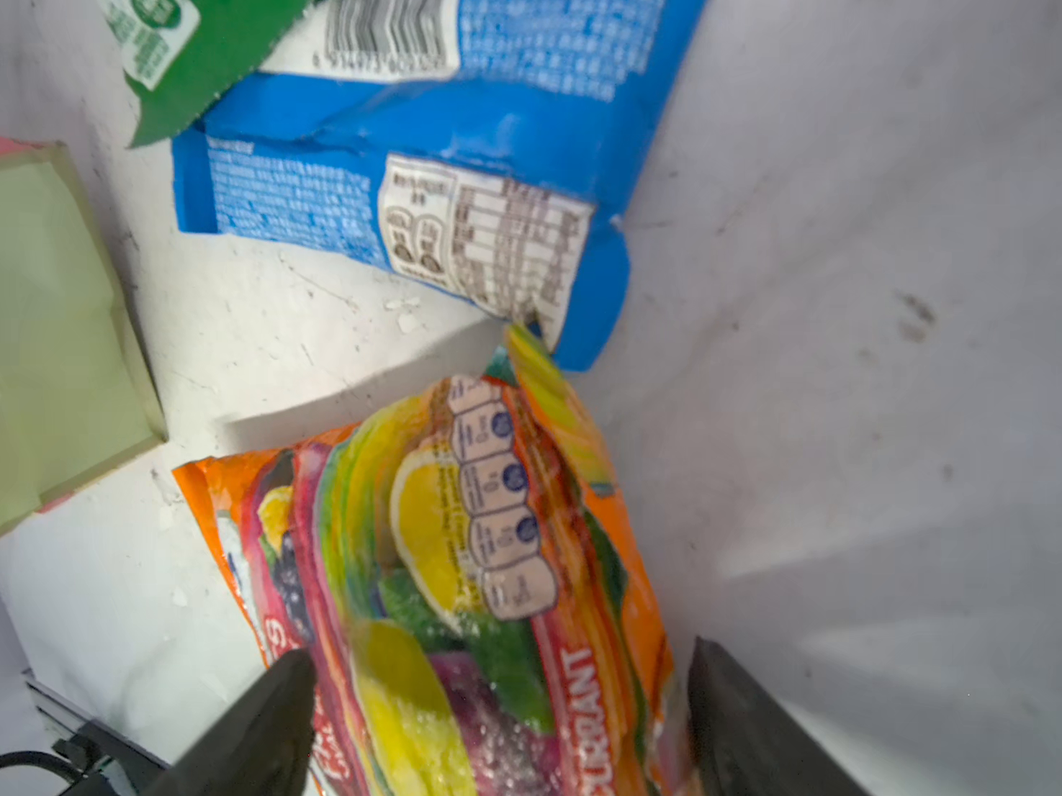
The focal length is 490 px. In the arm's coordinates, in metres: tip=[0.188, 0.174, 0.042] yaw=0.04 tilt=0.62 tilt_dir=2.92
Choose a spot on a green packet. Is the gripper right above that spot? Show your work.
Green packet: pixel (198, 26)
Going straight down, the gripper lands at: (489, 668)
Error right in the picture ≈ -0.079 m
Error up in the picture ≈ 0.115 m
Picture right, in the arm's axes = (cos(yaw), sin(yaw)) = (cos(0.04), sin(0.04)) = (0.999, 0.040)
Picture up, in the arm's axes = (-sin(yaw), cos(yaw)) = (-0.040, 0.999)
Move = error right × picture right + error up × picture up = -0.079 × (0.999, 0.040) + 0.115 × (-0.040, 0.999) = (-0.084, 0.112) m
Goal = tip + move = (0.188, 0.174) + (-0.084, 0.112) = (0.104, 0.286) m
Distance to move = √((-0.084)² + 0.112²) = 0.140 m
Lined up (within 0.02 m)? 0.140 ≥ 0.02, so no
